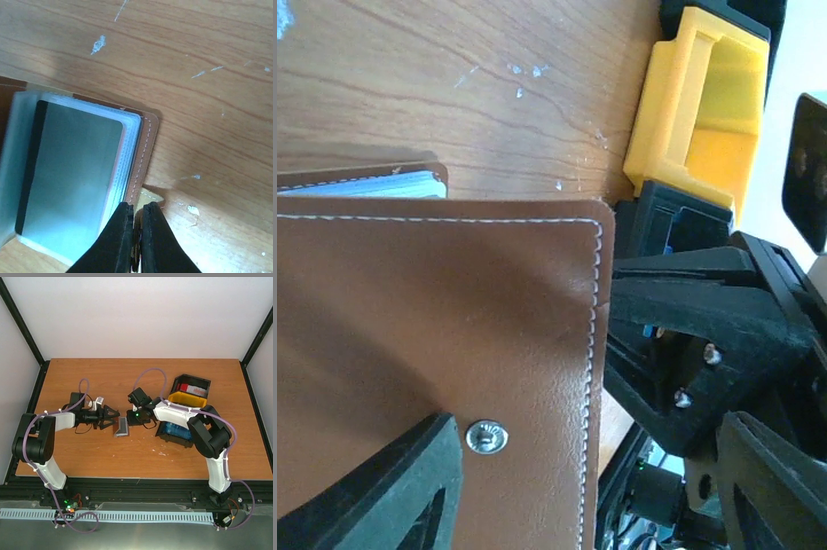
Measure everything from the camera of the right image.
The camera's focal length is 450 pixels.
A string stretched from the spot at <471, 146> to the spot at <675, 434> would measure 12.6 cm.
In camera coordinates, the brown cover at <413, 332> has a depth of 9.2 cm.
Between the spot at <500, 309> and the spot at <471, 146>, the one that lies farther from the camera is the spot at <471, 146>.
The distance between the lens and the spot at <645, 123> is 31.0 cm.
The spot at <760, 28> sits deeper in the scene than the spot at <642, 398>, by 14.6 cm.
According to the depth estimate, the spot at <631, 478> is 53.8 cm from the camera.
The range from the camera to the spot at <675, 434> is 15.4 cm.
